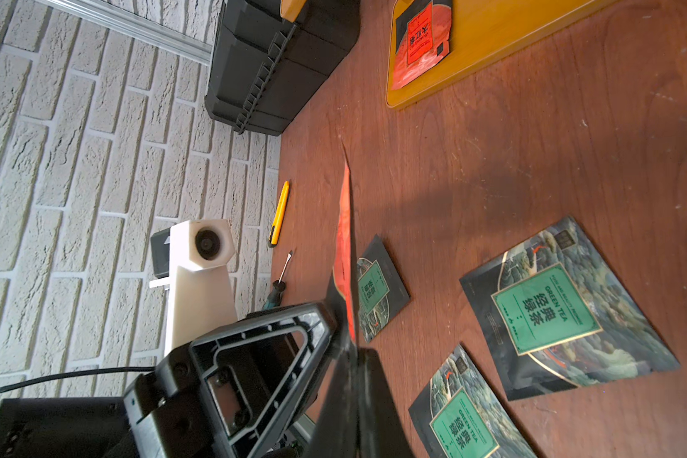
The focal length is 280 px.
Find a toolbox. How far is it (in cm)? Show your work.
Position in the image: (274, 58)
Endpoints: (216, 35), (344, 56)
Size in pixels = √((344 - 216)² + (56 - 35)²) = 130 px
Physical size ≈ 20.9 cm
Depth = focal length × physical size / size in pixels = 280 × 20.9 / 130 = 45.0 cm
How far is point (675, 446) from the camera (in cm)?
12.6
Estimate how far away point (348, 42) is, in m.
0.44
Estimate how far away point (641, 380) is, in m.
0.14
